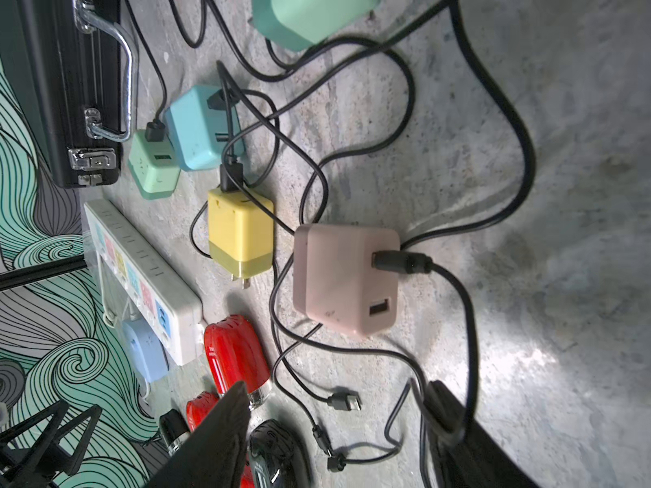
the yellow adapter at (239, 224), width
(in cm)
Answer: 4.4cm
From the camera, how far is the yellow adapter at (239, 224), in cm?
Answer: 16.1cm
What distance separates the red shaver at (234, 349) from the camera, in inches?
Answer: 8.4in
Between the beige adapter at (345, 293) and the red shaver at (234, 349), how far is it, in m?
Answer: 0.145m
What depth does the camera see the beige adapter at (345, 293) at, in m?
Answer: 0.109m
